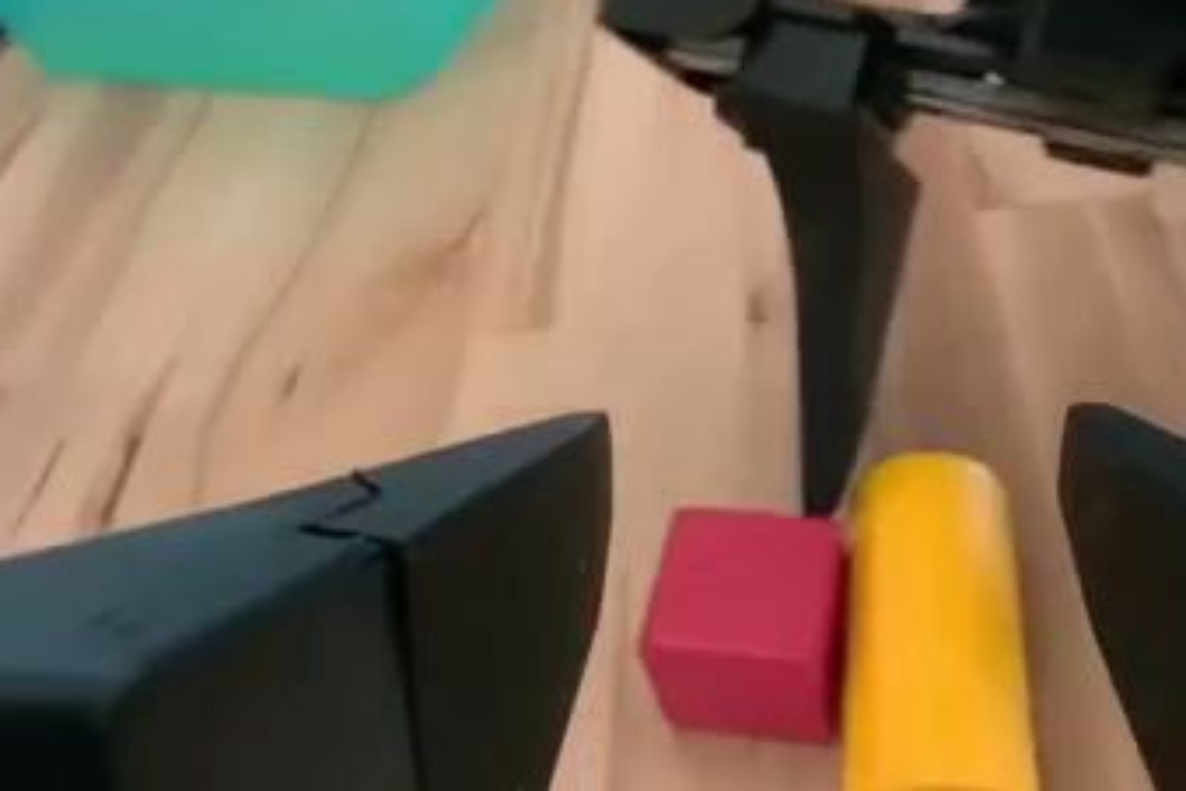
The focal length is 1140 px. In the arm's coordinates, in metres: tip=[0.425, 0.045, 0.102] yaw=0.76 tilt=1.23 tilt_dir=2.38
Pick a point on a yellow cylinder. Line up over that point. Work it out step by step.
Yellow cylinder: pixel (939, 736)
Spot straight below the gripper: below the picture
Error right in the picture ≈ 0.010 m
Error up in the picture ≈ 0.014 m
Picture right, in the arm's axes = (cos(yaw), sin(yaw)) = (cos(0.76), sin(0.76)) = (0.725, 0.689)
Picture up, in the arm's axes = (-sin(yaw), cos(yaw)) = (-0.689, 0.725)
Move = error right × picture right + error up × picture up = 0.010 × (0.725, 0.689) + 0.014 × (-0.689, 0.725) = (-0.002, 0.017) m
Goal = tip + move = (0.425, 0.045) + (-0.002, 0.017) = (0.423, 0.062) m
Length of the move = √((-0.002)² + 0.017²) = 0.017 m
Lined up before moving (within 0.02 m)? 0.017 < 0.02, so yes
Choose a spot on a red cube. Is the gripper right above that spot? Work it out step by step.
Red cube: pixel (743, 607)
Spot straight below the gripper: below the picture
Error right in the picture ≈ -0.019 m
Error up in the picture ≈ 0.038 m
Picture right, in the arm's axes = (cos(yaw), sin(yaw)) = (cos(0.76), sin(0.76)) = (0.725, 0.689)
Picture up, in the arm's axes = (-sin(yaw), cos(yaw)) = (-0.689, 0.725)
Move = error right × picture right + error up × picture up = -0.019 × (0.725, 0.689) + 0.038 × (-0.689, 0.725) = (-0.040, 0.014) m
Goal = tip + move = (0.425, 0.045) + (-0.040, 0.014) = (0.385, 0.059) m
Length of the move = √((-0.040)² + 0.014²) = 0.042 m
Lined up (within 0.02 m)? 0.042 ≥ 0.02, so no
